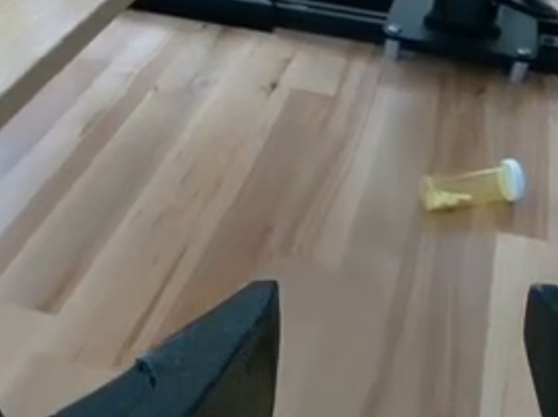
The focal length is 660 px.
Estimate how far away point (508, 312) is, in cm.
35.7
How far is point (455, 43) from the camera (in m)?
0.530
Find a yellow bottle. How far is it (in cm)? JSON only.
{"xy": [497, 184], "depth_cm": 41.8}
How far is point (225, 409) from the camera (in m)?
0.072
